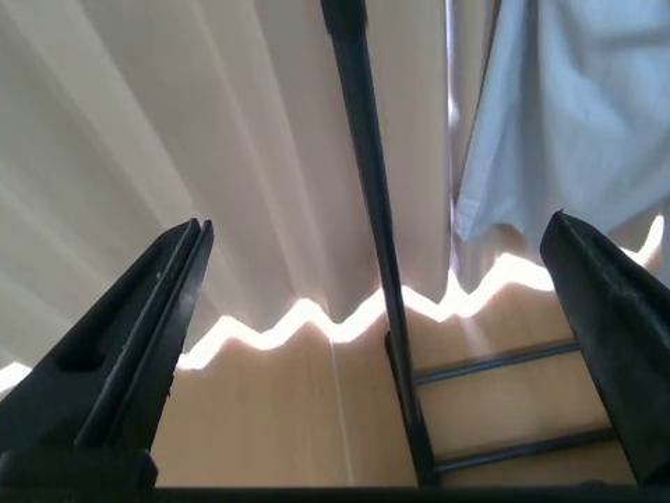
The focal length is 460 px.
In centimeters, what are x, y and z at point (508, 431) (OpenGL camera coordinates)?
(31.1, -32.3, -80.2)

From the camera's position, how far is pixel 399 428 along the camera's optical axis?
0.814m

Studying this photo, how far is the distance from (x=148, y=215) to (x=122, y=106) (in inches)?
6.69

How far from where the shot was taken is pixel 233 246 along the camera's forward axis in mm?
705

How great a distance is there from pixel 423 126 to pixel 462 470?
23.11 inches

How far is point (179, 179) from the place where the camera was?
59.3 centimetres

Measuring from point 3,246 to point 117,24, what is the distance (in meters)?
0.389

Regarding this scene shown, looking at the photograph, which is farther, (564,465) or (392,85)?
(564,465)

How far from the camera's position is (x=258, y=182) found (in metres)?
0.612

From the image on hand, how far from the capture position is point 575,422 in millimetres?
793

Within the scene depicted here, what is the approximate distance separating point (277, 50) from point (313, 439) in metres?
0.653

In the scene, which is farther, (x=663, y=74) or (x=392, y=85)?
(x=392, y=85)

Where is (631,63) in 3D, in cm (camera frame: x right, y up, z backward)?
(27.3, 17.3, -40.8)

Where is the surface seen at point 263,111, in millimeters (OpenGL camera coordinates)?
(-86, 166, -535)

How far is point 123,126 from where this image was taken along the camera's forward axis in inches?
20.71

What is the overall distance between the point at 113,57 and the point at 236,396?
0.648m

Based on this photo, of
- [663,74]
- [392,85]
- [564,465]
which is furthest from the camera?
[564,465]

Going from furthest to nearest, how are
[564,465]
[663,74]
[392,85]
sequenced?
1. [564,465]
2. [392,85]
3. [663,74]

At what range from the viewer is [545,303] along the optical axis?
936 mm

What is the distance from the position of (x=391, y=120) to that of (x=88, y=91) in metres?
0.355

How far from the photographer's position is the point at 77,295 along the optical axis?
0.731 m

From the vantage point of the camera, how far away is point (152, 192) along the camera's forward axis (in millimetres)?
601

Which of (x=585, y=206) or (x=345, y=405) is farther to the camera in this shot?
(x=345, y=405)
